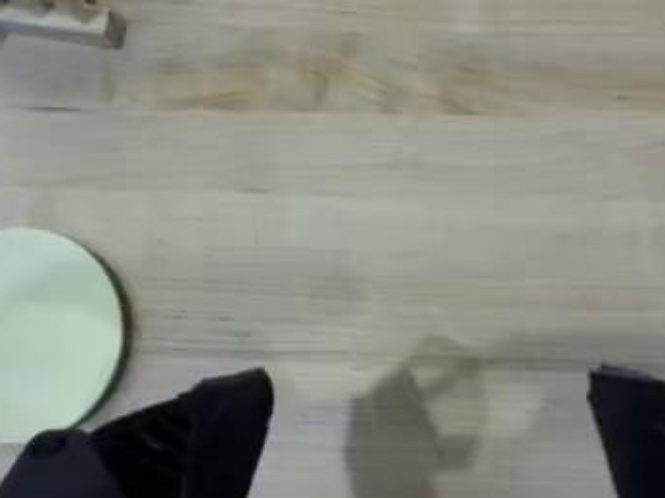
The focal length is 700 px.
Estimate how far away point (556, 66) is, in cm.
37.8
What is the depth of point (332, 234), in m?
0.376
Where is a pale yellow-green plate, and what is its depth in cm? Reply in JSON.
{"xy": [20, 313], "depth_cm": 38.0}
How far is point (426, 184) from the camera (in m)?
0.376
